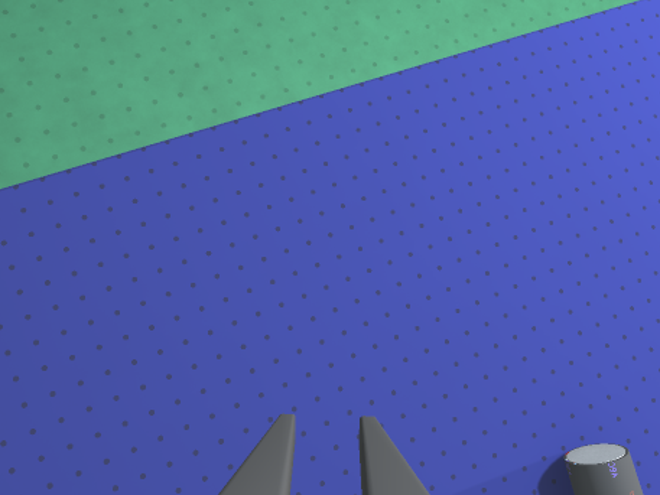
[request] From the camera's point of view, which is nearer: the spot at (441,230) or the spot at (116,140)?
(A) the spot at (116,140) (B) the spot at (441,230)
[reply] (B) the spot at (441,230)
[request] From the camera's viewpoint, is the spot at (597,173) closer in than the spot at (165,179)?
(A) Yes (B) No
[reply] (B) No
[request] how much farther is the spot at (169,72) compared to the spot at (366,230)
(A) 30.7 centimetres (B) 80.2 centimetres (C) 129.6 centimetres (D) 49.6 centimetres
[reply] (B) 80.2 centimetres
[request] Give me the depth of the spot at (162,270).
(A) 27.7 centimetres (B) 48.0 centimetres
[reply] (A) 27.7 centimetres
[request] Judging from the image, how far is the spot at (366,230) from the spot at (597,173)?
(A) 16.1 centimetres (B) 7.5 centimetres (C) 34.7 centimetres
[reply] (A) 16.1 centimetres
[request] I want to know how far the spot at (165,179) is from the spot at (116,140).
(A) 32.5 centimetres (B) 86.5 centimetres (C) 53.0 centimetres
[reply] (B) 86.5 centimetres
